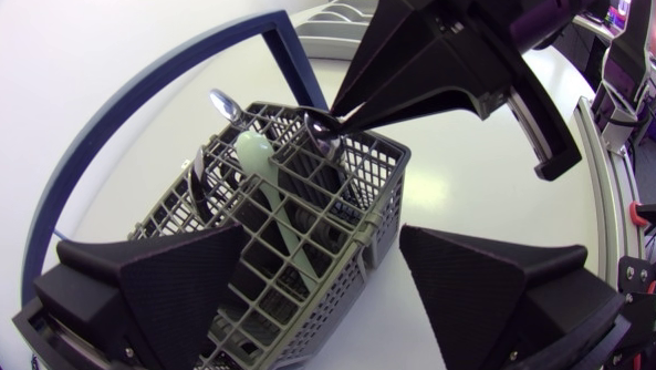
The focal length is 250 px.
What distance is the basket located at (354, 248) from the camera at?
about 4.8 in

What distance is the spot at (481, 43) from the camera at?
about 3.0 in

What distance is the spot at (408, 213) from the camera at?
about 9.8 in

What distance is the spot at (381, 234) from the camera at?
about 6.6 in

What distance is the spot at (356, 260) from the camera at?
about 5.5 in

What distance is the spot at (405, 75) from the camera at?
about 3.9 in

